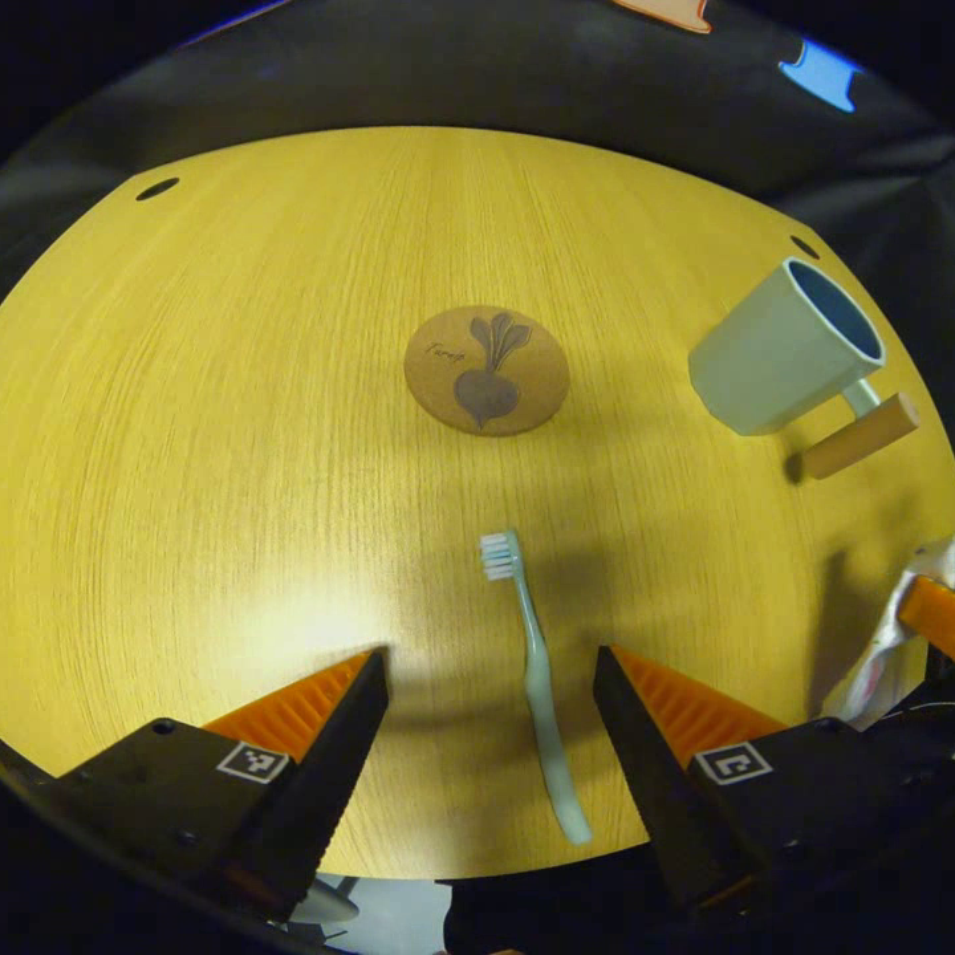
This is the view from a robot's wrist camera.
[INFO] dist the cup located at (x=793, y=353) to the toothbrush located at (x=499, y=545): 17.1 centimeters
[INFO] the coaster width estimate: 8.2 centimeters
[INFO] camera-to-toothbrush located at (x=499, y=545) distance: 17.3 centimeters
